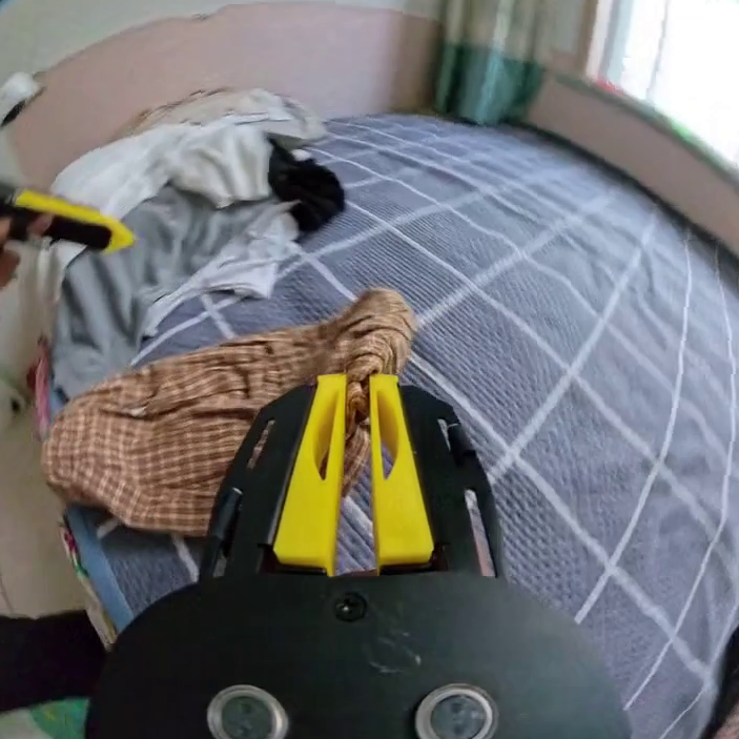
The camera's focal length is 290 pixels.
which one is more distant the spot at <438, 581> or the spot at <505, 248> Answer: The spot at <505, 248>.
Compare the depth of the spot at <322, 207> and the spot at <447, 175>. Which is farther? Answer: The spot at <447, 175>.
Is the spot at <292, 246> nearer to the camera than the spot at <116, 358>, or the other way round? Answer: The spot at <116, 358>.
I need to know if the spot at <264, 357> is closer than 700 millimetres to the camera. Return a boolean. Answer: True
